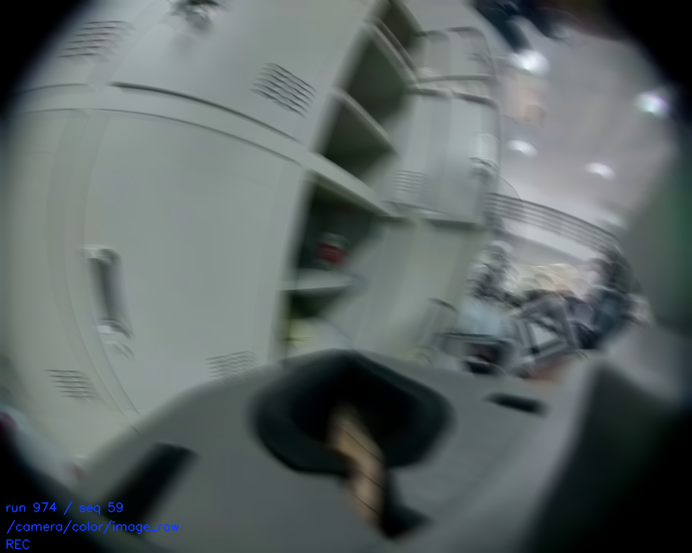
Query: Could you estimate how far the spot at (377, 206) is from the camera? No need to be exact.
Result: 37cm
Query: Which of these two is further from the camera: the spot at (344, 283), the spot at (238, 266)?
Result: the spot at (344, 283)
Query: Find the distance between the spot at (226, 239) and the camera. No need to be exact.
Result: 18cm
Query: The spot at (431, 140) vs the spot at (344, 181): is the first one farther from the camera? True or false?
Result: true
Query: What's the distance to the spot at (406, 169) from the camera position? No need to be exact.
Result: 39cm
